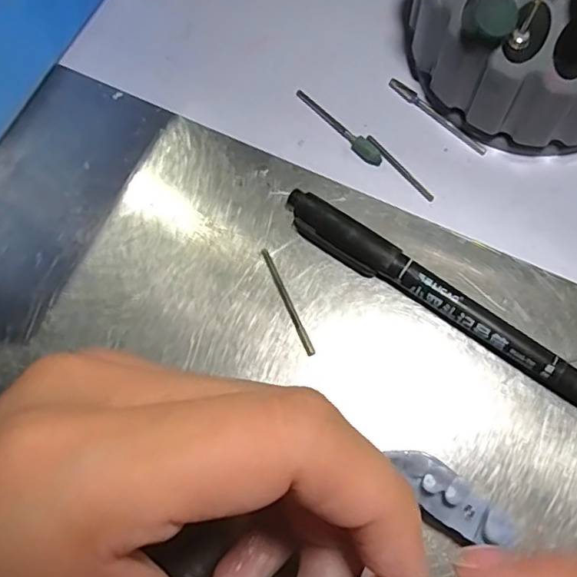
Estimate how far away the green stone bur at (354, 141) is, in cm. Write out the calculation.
Edges: (299, 90), (380, 165)
Physical span ≈ 4.5 cm
Span in the image = √((380 - 299)² + (165 - 90)²) = 110 px
Focal length ≈ 560 px
Depth = focal length · physical span / span in the image = 560 · 4.5 / 110 = 22.9 cm
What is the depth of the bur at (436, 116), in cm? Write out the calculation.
Edges: (389, 80), (486, 151)
Physical span ≈ 4.9 cm
Span in the image = √((486 - 389)² + (151 - 80)²) = 120 px
Depth = focal length · physical span / span in the image = 560 · 4.9 / 120 = 22.9 cm
